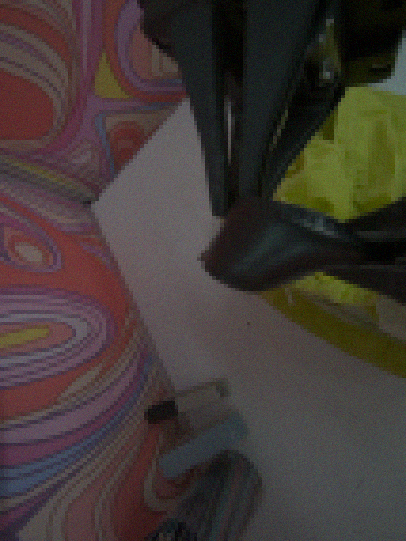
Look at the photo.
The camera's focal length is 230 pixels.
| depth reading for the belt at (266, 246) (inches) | 3 |
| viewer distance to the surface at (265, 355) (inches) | 16 |
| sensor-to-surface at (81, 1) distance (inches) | 16 |
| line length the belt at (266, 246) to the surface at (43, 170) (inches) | 30 |
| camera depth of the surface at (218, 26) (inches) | 3 |
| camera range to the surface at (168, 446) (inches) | 18 |
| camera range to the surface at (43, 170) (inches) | 25 |
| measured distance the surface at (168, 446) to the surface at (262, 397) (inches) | 8 |
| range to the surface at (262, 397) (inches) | 16 |
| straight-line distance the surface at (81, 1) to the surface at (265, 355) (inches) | 30 |
